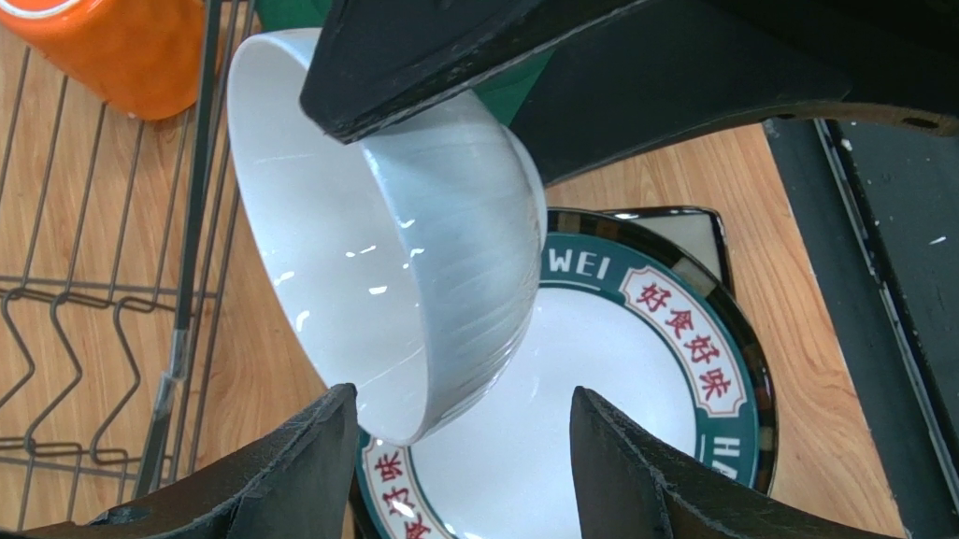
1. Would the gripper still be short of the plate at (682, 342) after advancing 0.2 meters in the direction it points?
no
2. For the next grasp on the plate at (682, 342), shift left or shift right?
right
